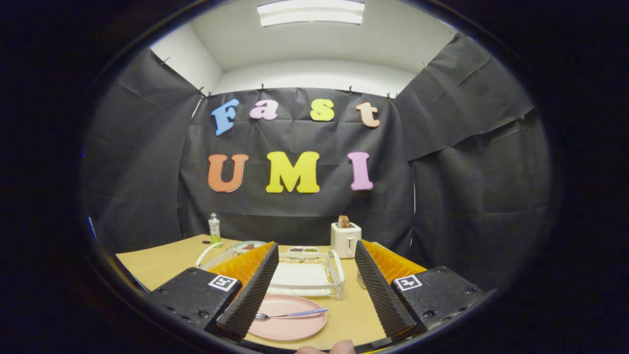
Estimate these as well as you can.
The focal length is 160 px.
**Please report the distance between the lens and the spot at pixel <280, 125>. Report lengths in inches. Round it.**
About 41 in

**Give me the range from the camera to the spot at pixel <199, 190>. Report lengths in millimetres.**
About 899 mm

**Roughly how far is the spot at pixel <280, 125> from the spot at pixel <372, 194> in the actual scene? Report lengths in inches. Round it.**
About 34 in

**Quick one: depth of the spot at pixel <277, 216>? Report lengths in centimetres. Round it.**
About 95 cm

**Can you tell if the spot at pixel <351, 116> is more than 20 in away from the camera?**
Yes

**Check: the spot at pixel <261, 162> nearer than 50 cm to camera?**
No

